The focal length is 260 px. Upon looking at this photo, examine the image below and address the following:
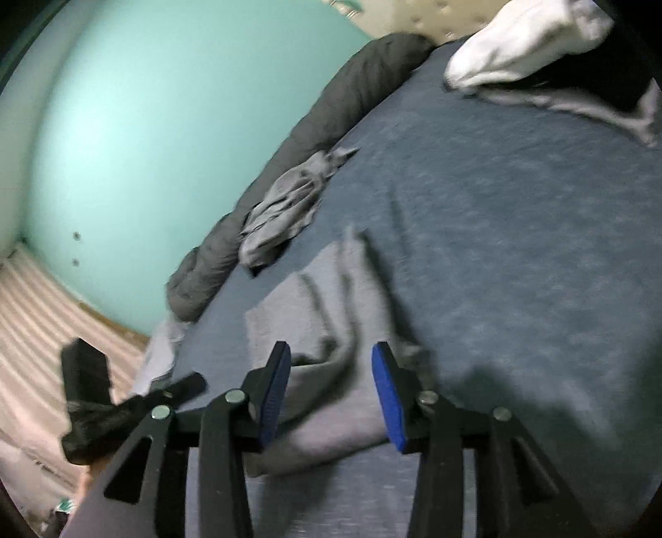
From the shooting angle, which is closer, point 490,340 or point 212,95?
point 490,340

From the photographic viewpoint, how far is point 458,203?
0.245 metres

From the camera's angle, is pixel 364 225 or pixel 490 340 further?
pixel 364 225

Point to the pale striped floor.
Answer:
(37,331)

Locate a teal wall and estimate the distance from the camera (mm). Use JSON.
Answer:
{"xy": [145, 124], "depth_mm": 923}

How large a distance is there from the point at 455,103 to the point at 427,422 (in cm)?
52.6

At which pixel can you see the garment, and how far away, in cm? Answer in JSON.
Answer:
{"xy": [331, 315], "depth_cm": 28.7}

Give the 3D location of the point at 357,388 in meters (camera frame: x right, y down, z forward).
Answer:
(0.021, 0.079, 0.186)

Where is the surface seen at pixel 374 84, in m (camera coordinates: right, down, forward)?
(0.153, -0.698, 0.673)

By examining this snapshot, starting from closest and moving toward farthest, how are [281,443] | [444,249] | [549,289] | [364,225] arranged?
[549,289] < [281,443] < [444,249] < [364,225]

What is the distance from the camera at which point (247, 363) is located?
466mm

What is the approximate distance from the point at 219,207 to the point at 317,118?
0.763 m

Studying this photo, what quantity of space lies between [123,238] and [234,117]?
110.9cm

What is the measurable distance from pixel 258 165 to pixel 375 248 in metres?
1.092

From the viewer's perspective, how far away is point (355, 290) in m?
0.280

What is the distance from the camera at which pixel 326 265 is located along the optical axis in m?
0.365

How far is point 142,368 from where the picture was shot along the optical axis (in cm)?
136.1

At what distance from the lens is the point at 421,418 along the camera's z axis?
0.069 meters

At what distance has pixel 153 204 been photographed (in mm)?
1205

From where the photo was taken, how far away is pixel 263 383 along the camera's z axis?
8.4cm
